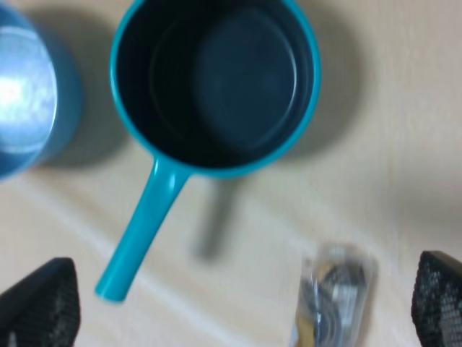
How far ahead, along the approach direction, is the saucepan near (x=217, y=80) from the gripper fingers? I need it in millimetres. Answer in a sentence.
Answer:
The remaining forward travel before the fingers are even with the saucepan near (x=217, y=80) is 198 mm.
